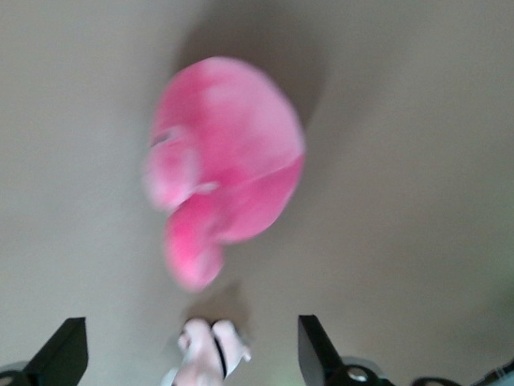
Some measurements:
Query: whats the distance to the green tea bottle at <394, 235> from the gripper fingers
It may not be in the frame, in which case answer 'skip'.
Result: skip
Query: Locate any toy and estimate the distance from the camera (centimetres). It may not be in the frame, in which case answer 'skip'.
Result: <227, 169>, 31.8 centimetres
